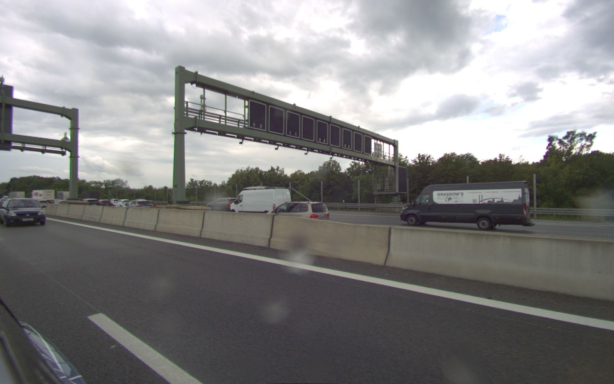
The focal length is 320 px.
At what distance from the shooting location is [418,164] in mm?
69539

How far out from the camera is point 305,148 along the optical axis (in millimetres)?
25308

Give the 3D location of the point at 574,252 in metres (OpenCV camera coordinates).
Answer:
(4.03, 0.89, 4.73)

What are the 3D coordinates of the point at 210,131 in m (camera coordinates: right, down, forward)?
(-5.45, -3.42, 18.91)

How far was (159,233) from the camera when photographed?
42.2 feet

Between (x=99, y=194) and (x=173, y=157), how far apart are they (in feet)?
233

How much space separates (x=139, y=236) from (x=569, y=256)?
12.1 m

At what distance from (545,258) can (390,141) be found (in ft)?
107

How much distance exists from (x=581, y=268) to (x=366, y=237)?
3576 mm

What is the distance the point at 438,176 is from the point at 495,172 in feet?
35.6

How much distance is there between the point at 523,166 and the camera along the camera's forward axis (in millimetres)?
60003

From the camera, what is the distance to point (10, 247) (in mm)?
9482

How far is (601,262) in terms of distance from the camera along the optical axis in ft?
14.8

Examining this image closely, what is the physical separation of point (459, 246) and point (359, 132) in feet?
87.2

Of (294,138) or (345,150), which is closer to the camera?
(294,138)

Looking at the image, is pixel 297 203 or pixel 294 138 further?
pixel 294 138

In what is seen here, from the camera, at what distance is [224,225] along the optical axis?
405 inches

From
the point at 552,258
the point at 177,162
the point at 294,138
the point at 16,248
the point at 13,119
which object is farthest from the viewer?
the point at 13,119

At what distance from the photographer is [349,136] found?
3003cm

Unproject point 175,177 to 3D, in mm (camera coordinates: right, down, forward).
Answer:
(-6814, -709, 17127)

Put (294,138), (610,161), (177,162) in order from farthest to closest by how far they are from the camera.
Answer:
(610,161) > (294,138) > (177,162)

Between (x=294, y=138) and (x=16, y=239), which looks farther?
(x=294, y=138)

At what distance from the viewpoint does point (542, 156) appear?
61.1 metres
